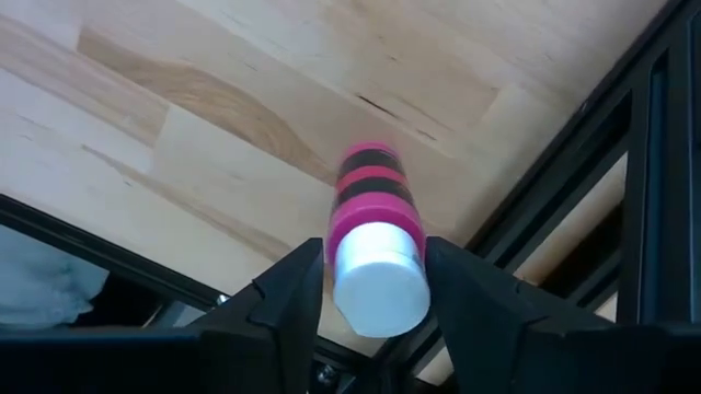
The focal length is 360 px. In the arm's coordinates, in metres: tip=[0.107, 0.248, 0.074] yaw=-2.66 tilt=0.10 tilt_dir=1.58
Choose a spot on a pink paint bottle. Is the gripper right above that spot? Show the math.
Pink paint bottle: pixel (372, 197)
Where the gripper would land: (382, 255)
Error right in the picture ~ -0.004 m
Error up in the picture ~ 0.014 m
Picture right, in the arm's axes = (cos(yaw), sin(yaw)) = (cos(-2.66), sin(-2.66)) = (-0.886, -0.463)
Picture up, in the arm's axes = (-sin(yaw), cos(yaw)) = (0.463, -0.886)
Move = error right * picture right + error up * picture up = -0.004 * (-0.886, -0.463) + 0.014 * (0.463, -0.886) = (0.010, -0.011) m
Goal = tip + move = (0.107, 0.248) + (0.010, -0.011) = (0.117, 0.237) m
Distance to move = sqrt(0.010**2 + (-0.011)**2) = 0.015 m
Lined up (within 0.02 m)? 0.015 < 0.02, so yes
